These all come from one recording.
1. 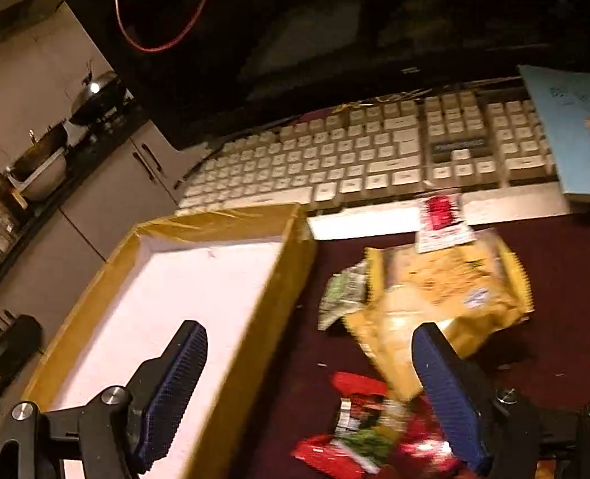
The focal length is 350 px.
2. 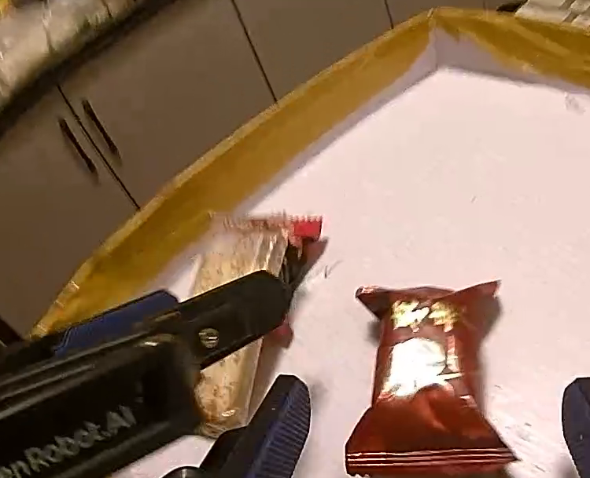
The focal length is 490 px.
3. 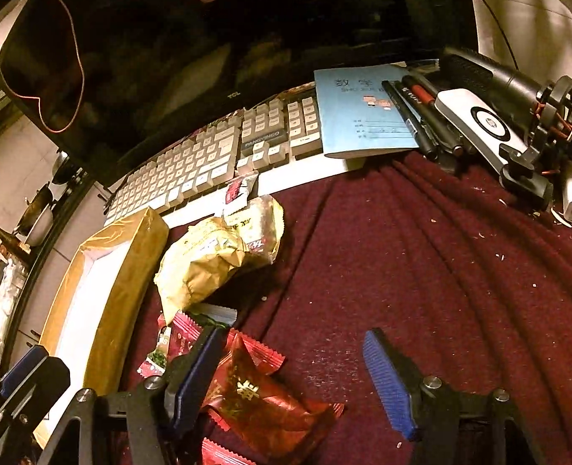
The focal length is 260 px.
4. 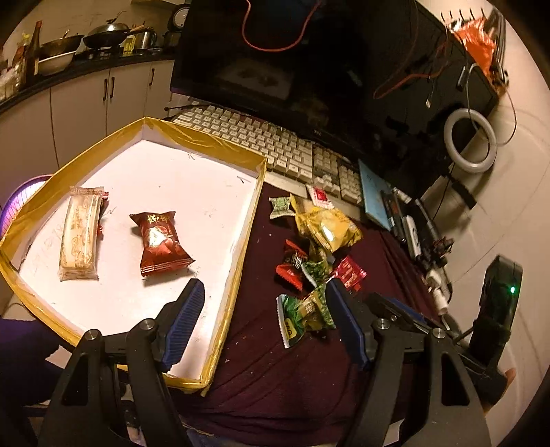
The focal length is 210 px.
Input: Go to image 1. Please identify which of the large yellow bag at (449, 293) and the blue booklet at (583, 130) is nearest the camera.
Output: large yellow bag
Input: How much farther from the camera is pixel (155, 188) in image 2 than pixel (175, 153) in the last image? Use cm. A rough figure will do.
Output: 67
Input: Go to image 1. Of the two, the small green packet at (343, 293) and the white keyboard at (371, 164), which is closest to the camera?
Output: small green packet
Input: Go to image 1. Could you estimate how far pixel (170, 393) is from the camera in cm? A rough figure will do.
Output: 8
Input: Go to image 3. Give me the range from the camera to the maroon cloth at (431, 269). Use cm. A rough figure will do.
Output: 14
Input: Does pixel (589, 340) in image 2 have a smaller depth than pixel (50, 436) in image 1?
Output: No
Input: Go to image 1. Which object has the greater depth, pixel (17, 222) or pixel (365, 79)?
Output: pixel (17, 222)
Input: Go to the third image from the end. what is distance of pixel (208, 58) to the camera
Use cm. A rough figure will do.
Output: 94
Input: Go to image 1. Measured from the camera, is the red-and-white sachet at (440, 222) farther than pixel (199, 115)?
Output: No
